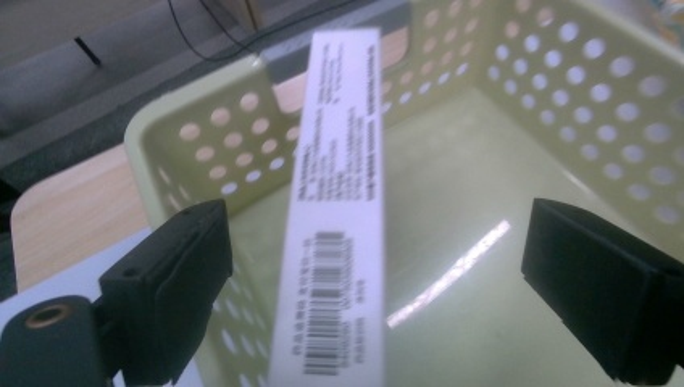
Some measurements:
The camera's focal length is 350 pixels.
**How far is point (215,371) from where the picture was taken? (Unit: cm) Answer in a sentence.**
The distance between the camera and point (215,371) comes out to 8.7cm.

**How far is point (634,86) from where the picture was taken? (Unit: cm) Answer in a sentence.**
The distance between the camera and point (634,86) comes out to 15.6cm.

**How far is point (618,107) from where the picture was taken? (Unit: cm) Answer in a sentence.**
The distance between the camera and point (618,107) comes out to 16.6cm.

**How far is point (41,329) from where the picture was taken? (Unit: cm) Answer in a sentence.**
The distance between the camera and point (41,329) comes out to 5.3cm.

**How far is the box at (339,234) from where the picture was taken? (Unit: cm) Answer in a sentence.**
The distance between the camera and the box at (339,234) comes out to 10.1cm.

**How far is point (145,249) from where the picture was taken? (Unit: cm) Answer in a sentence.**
The distance between the camera and point (145,249) comes out to 6.7cm.

